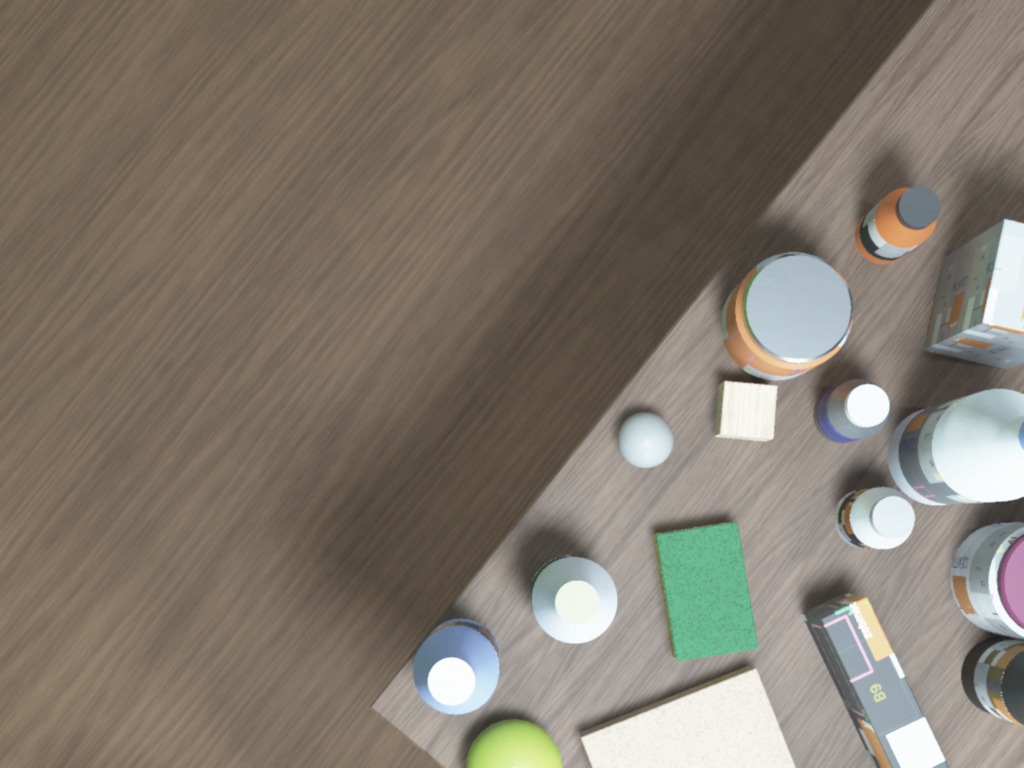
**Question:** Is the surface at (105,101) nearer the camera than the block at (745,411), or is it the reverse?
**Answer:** block at (745,411)

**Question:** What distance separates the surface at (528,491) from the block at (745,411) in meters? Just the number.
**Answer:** 0.73

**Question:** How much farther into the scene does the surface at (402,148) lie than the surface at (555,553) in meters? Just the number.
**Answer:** 0.71

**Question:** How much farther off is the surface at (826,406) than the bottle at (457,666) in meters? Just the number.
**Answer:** 0.19

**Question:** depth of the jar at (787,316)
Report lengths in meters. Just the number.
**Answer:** 1.31

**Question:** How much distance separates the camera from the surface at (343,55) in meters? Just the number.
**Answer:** 2.13

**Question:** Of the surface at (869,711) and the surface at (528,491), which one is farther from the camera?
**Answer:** surface at (528,491)

